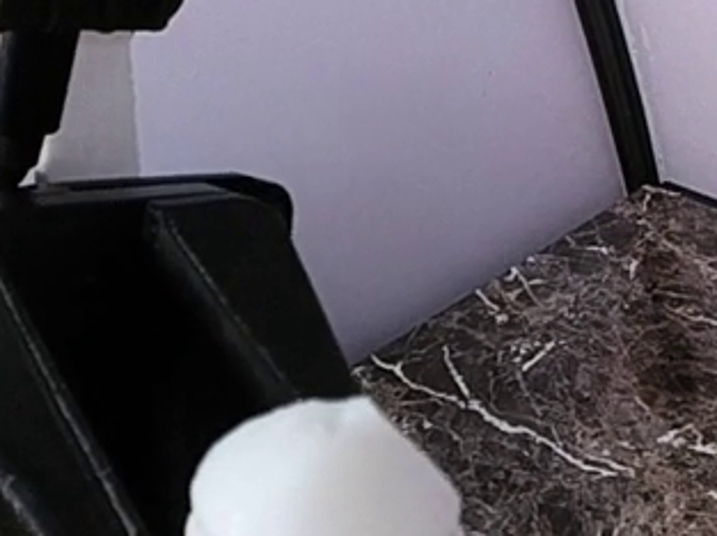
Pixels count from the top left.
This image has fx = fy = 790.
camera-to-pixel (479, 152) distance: 757 millimeters.
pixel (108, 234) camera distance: 104 millimeters.
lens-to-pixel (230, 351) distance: 94 millimeters.
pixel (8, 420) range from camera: 64 millimeters.
